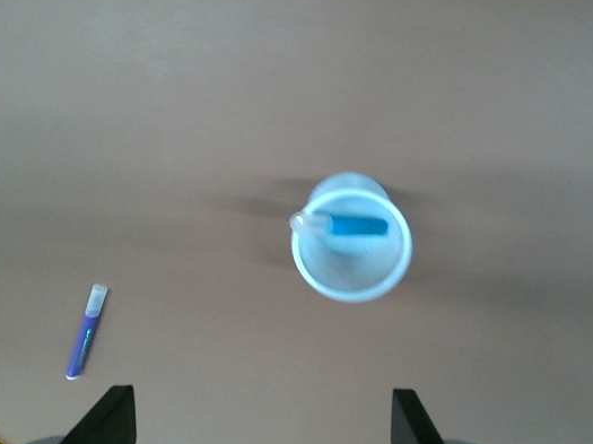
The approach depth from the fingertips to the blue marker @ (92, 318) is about 32.1 centimetres.
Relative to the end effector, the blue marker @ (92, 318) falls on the left.
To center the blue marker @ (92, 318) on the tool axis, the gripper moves 21.5 centimetres left and 6.5 centimetres down.
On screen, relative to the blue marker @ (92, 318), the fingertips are lower.
